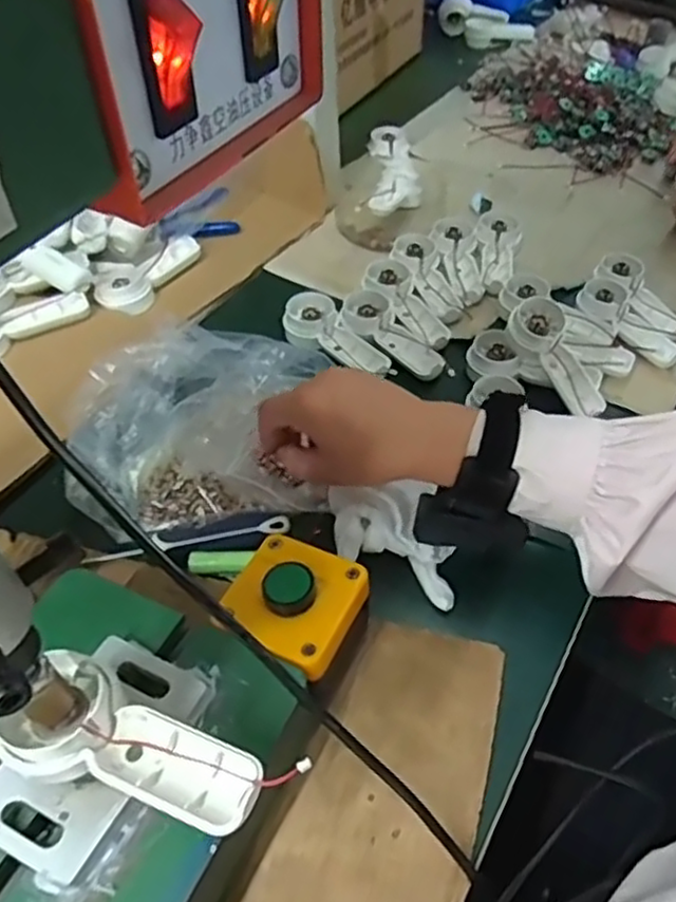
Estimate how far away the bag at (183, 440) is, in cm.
49.7
